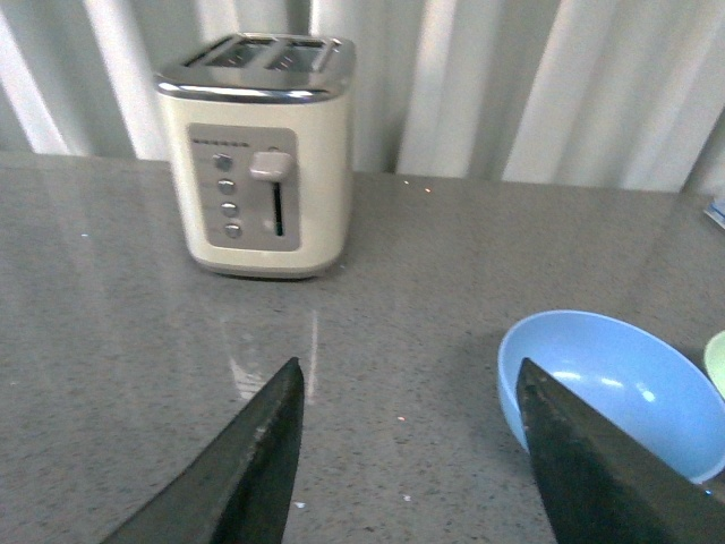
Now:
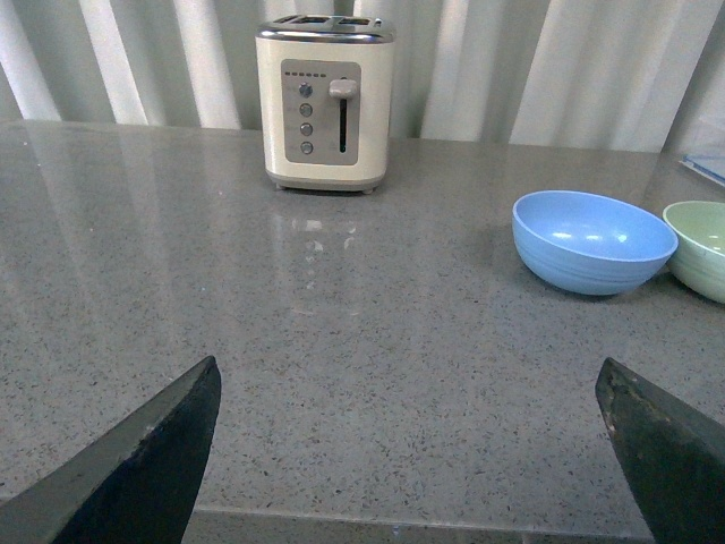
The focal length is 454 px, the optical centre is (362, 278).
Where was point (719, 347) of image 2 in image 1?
out of view
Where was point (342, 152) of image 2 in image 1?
[279, 236]
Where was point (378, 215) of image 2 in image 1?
[327, 319]
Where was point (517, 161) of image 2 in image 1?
[510, 210]
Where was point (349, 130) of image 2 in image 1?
[286, 211]
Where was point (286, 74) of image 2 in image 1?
[195, 142]
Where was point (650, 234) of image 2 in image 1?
[686, 394]
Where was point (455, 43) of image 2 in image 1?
[438, 63]
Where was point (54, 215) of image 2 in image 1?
out of view
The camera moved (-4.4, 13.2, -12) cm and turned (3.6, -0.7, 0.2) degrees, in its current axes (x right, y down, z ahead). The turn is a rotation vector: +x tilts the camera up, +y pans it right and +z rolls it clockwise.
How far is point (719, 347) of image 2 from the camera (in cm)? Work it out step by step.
Same point in image 1: out of view, so can't triangulate
Estimated depth ≈ 34.3 cm
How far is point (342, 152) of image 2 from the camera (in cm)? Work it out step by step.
Same point in image 1: (279, 236)
Lens distortion: small
Without the rotation = (279, 236) rotated by (-3.6, 0.7, -0.2) degrees = (285, 265)
Parallax in y = 265 - 152 = 113 px
Pixels from centre = 265 - 278 = -13 px
Depth = (focal length · move down - pixels from centre · move ahead) / parallax = (454 · 13.2 - (-13) · (-12)) / 113 = (5992.8 - 156) / 113 = 5836.8 / 113 = 51.7 cm
